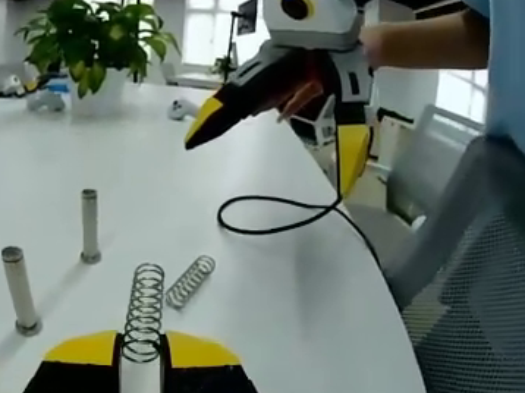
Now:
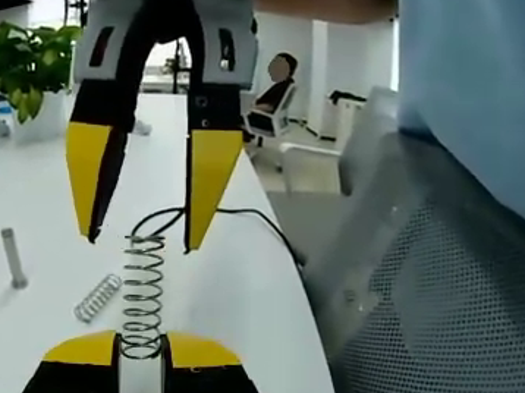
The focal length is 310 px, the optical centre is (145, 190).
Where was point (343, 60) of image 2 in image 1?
[391, 78]
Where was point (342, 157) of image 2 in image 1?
[392, 172]
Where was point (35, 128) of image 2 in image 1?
[93, 104]
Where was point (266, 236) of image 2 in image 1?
[348, 234]
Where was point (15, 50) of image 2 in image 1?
[81, 20]
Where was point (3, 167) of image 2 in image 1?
[60, 139]
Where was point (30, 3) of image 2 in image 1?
out of view
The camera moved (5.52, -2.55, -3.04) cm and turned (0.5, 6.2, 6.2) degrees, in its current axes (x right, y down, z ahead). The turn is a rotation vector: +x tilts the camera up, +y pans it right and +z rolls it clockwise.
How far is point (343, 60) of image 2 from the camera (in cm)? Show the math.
Same point in image 1: (391, 78)
Lens distortion: too large to triangulate
Depth by eye ≈ 366.0 cm
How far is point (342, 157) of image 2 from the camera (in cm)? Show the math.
Same point in image 1: (392, 172)
Lens distortion: too large to triangulate
Depth by eye ≈ 110.6 cm
